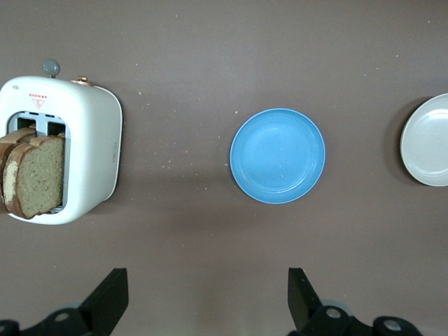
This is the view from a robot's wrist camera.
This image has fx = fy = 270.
Should someone behind the camera, looking the same way, grab the toaster with their right or left hand to avoid reaching across their body? left
Should a hand pushing the toaster toward the gripper rest on its right side, camera's view? no
